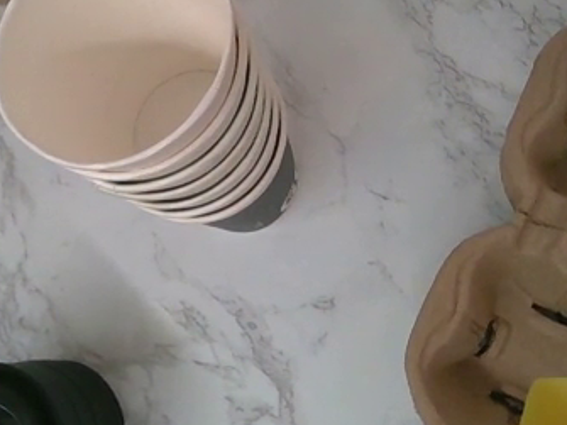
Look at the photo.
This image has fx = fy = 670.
| camera range to the point at (17, 131) | 21.1 cm |
| the point at (195, 143) camera distance | 22.0 cm |
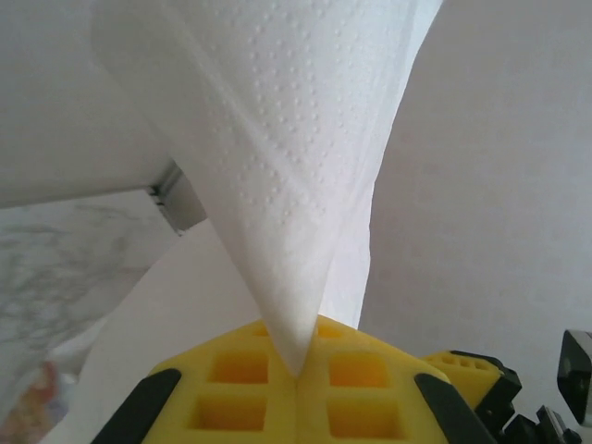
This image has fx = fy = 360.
| camera range to the point at (96, 302) | 59.4 cm |
| the point at (541, 348) camera distance | 57.9 cm |
